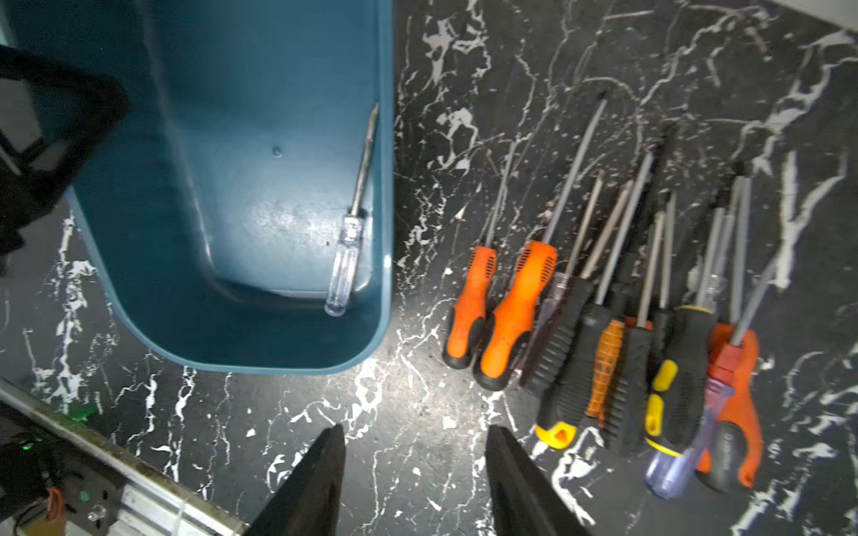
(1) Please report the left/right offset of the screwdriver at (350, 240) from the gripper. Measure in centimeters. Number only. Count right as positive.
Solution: -5.1
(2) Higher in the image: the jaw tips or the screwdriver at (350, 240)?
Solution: The screwdriver at (350, 240)
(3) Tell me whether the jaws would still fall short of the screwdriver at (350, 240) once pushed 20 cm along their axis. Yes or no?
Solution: No
